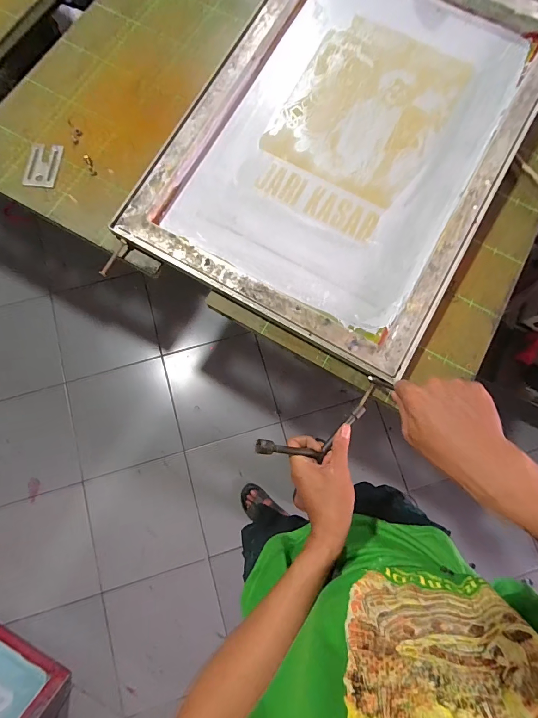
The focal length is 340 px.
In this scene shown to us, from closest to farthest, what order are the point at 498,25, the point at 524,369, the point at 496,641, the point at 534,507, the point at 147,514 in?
the point at 496,641, the point at 534,507, the point at 498,25, the point at 524,369, the point at 147,514

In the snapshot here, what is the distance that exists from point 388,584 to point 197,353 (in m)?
1.297

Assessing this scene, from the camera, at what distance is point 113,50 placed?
2.152 feet

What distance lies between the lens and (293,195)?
0.548m

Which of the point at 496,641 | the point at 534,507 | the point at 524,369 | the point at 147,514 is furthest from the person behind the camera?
the point at 147,514

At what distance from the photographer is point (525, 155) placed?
59.4 cm

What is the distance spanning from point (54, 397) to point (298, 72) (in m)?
1.505

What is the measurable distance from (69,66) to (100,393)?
1.189m

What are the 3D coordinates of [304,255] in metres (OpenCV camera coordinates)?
(0.056, -0.163, 0.534)

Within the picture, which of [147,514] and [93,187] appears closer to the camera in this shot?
[93,187]

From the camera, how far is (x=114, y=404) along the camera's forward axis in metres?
1.511

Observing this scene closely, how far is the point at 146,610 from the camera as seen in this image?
1.319 m

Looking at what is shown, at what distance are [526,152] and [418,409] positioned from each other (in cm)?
56.6

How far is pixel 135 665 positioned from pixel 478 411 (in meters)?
1.627

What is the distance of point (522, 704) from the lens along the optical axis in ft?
0.691

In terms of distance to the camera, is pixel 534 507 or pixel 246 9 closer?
pixel 534 507

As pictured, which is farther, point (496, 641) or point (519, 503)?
point (519, 503)

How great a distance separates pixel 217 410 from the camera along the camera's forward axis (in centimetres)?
144.1

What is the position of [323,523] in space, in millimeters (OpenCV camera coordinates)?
(65, 196, 406)

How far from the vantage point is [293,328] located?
1.605 feet

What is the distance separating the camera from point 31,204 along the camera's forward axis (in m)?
0.556

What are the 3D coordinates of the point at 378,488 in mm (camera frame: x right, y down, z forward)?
(276, 327, 857)

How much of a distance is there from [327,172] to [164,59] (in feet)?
1.331
